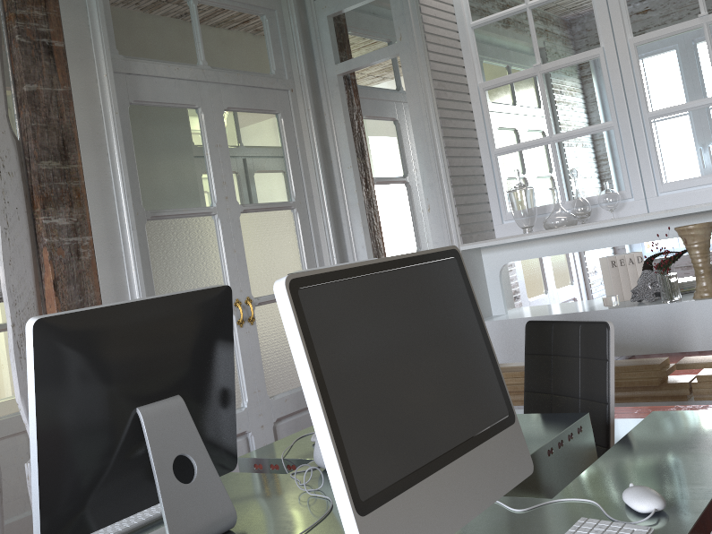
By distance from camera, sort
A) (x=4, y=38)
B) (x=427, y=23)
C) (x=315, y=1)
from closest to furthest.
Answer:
(x=4, y=38) → (x=427, y=23) → (x=315, y=1)

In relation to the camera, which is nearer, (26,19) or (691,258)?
(26,19)

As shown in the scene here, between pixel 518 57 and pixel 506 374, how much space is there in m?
1.46

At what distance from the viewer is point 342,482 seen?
41.3 inches

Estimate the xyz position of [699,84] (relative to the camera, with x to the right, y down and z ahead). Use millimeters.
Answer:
(1417, -749, 3206)

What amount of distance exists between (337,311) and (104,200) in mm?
1952

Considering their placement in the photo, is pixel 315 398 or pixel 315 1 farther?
pixel 315 1

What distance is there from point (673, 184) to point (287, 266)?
1.73 metres

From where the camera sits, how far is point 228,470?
1.81 meters

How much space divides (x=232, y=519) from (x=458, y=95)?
258 centimetres

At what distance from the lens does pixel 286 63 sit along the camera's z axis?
380cm

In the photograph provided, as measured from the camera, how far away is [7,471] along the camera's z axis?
13.4 ft

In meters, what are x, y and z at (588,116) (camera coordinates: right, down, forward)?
(1.04, -0.67, 3.50)

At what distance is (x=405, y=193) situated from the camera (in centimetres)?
454

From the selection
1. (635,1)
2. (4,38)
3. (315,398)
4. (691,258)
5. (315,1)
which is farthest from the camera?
(315,1)

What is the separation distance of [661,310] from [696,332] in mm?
146

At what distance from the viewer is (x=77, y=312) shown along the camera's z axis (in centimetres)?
147

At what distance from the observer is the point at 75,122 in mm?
2797

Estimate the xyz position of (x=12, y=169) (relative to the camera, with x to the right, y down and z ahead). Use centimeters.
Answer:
(-115, -32, 264)

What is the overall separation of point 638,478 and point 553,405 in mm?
1065

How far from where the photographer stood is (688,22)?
318 cm

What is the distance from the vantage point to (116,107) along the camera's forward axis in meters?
2.91

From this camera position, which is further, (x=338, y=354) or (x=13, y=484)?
(x=13, y=484)
